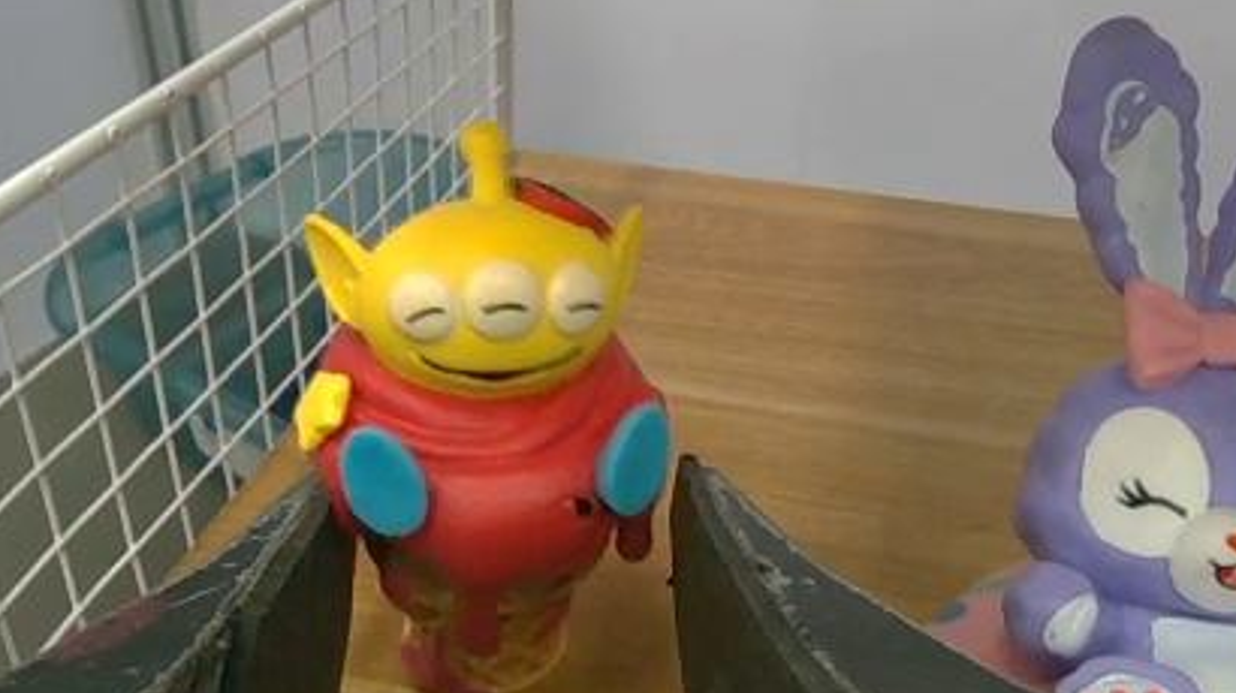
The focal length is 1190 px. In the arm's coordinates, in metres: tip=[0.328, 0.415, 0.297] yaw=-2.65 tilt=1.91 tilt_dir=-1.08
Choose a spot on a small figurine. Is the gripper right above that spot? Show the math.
Small figurine: pixel (489, 435)
Going straight down, the gripper lands at: (515, 492)
Error right in the image ≈ -0.002 m
Error up in the image ≈ -0.016 m (measured in the arm's xy plane; from this camera angle, the point appears above the landing spot)
Image right, in the arm's axes = (cos(yaw), sin(yaw)) = (cos(-2.65), sin(-2.65)) = (-0.882, -0.472)
Image up, in the arm's axes = (-sin(yaw), cos(yaw)) = (0.472, -0.882)
Move = error right * image right + error up * image up = -0.002 * (-0.882, -0.472) + (-0.016) * (0.472, -0.882) = (-0.006, 0.015) m
New position = tip + move = (0.328, 0.415) + (-0.006, 0.015) = (0.322, 0.430) m
Length of the move = sqrt((-0.006)^2 + 0.015^2) = 0.016 m
Lined up (within 0.02 m)? 0.016 < 0.02, so yes
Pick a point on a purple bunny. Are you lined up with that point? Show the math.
Purple bunny: pixel (1198, 495)
Going straight down, the gripper lands at: (515, 492)
Error right in the image ≈ 0.073 m
Error up in the image ≈ -0.020 m
Image right, in the arm's axes = (cos(yaw), sin(yaw)) = (cos(-2.65), sin(-2.65)) = (-0.882, -0.472)
Image up, in the arm's axes = (-sin(yaw), cos(yaw)) = (0.472, -0.882)
Move = error right * image right + error up * image up = 0.073 * (-0.882, -0.472) + (-0.020) * (0.472, -0.882) = (-0.074, -0.017) m
New position = tip + move = (0.328, 0.415) + (-0.074, -0.017) = (0.254, 0.398) m
Length of the move = sqrt((-0.074)^2 + (-0.017)^2) = 0.076 m
Lined up (within 0.02 m)? 0.076 >= 0.02, so no
